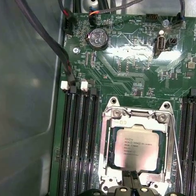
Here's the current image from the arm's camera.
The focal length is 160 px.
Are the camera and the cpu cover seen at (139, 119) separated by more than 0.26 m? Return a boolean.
false
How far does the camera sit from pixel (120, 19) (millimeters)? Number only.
177
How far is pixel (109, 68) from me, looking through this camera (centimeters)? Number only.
17.6
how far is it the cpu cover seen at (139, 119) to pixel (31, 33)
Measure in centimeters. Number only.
12.3
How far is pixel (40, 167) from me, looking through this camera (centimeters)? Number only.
17.0
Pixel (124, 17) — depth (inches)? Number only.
6.9
